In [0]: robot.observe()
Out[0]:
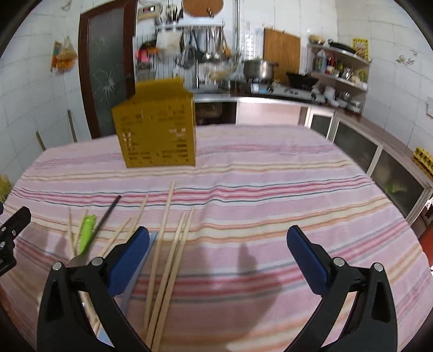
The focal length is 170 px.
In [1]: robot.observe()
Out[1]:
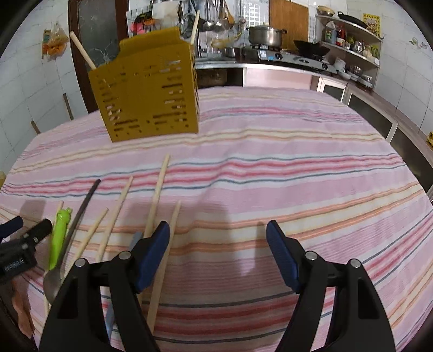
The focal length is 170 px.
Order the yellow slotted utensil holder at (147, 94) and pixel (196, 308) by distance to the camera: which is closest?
pixel (196, 308)
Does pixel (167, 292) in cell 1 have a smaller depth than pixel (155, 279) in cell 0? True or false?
true
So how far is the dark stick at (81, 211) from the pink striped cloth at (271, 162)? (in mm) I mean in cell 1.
223
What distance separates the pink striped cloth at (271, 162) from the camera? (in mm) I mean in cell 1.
180
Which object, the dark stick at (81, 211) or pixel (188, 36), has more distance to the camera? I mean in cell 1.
pixel (188, 36)
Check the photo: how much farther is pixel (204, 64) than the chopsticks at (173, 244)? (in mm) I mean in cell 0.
1027
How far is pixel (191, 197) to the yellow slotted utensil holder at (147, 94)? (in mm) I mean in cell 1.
152
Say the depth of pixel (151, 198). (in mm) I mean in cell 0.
246
